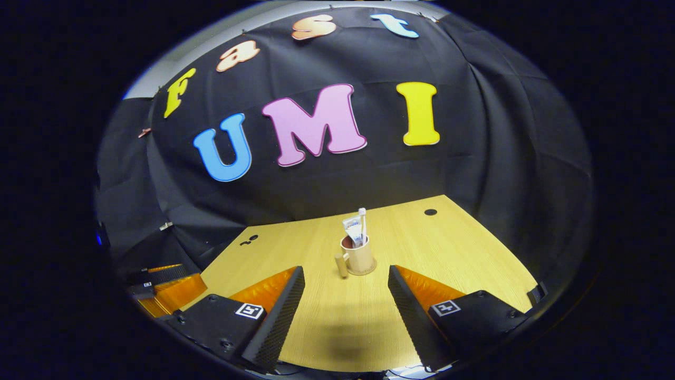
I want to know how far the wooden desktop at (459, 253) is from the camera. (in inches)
approx. 14.0 inches

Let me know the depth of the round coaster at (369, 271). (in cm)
approx. 41.7 centimetres

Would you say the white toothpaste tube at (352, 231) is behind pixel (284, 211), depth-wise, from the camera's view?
no

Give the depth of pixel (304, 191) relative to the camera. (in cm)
approx. 73.3 centimetres

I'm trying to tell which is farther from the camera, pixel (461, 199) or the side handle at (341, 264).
pixel (461, 199)

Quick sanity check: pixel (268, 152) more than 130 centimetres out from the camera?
no

